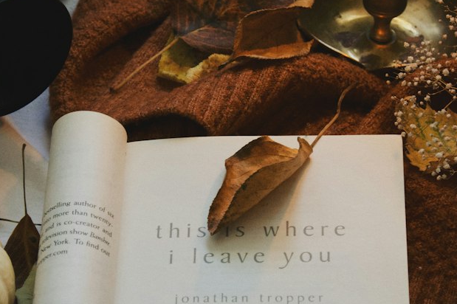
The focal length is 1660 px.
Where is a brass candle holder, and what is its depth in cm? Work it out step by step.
Location: (376, 13)
Endpoints: (304, 9), (449, 24)
Size in the image = sqrt((449 - 304)^2 + (24 - 9)^2) = 146 px
Real size: about 7.0 cm
Distance = focal length * real size / size in the image = 1660 * 7.0 / 146 = 79.6 cm
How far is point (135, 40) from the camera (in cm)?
83.2
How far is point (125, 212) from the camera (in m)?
0.714
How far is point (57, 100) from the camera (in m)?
0.787
